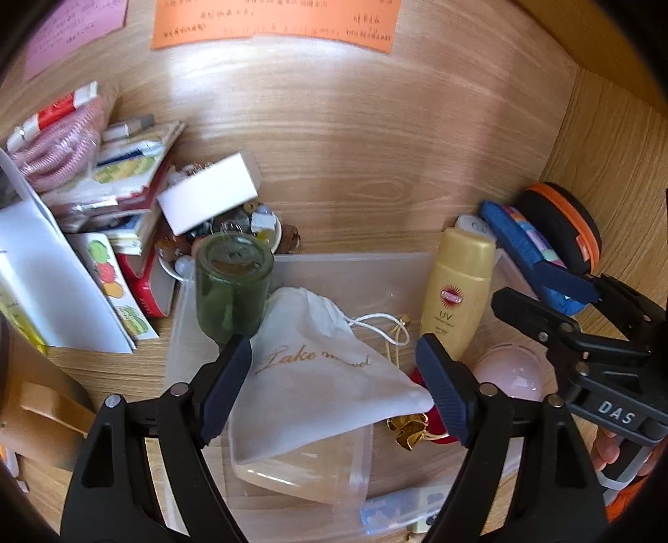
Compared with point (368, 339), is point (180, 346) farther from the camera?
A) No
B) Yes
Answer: A
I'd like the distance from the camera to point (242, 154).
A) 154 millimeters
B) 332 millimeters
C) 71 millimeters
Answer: A
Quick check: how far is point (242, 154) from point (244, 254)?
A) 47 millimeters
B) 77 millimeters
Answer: B
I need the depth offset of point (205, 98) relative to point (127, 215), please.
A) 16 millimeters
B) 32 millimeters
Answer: B
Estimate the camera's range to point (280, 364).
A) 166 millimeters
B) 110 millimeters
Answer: B
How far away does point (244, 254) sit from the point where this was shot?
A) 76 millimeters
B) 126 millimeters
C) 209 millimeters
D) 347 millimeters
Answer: B
